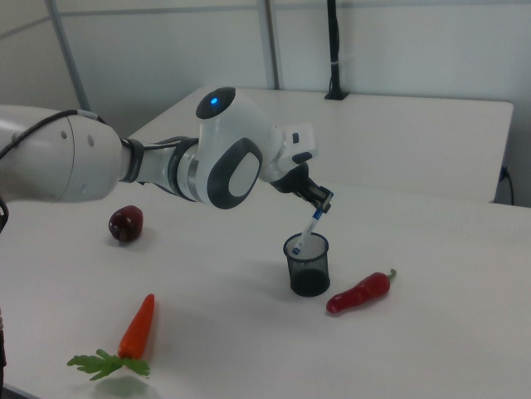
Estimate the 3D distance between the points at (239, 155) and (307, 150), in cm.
12.9
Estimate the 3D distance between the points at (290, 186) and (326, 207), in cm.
13.0
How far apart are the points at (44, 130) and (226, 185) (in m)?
0.271
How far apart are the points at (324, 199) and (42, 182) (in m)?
0.496
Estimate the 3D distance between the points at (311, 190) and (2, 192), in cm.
52.0
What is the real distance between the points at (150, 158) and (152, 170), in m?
0.020
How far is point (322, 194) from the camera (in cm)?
90.2
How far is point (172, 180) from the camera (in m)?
0.796
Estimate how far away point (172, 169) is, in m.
0.792
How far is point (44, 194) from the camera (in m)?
0.570
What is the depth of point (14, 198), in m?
0.554
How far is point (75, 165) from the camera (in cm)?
56.6
